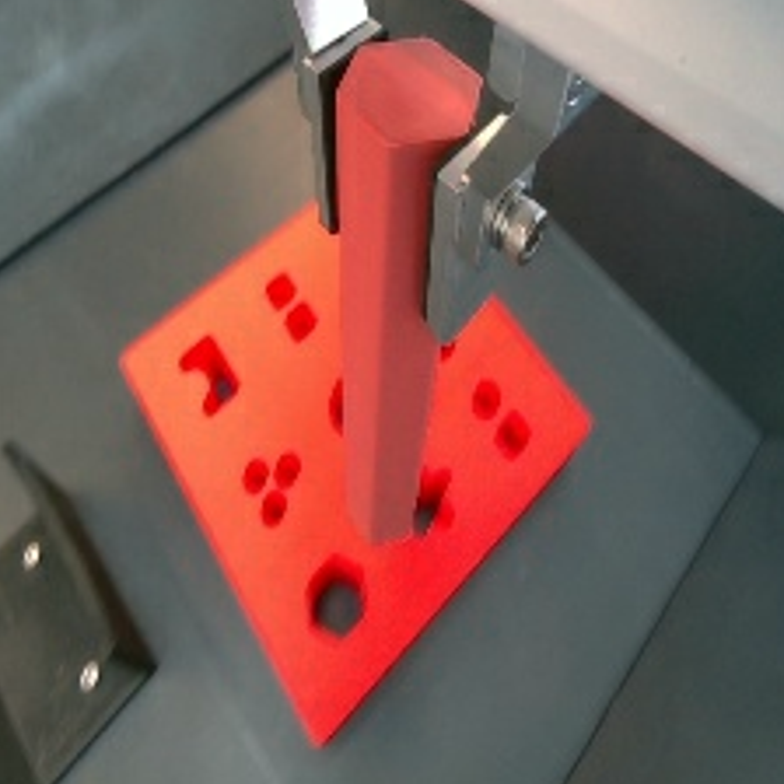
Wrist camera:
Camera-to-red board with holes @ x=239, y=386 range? roughly 37.6cm
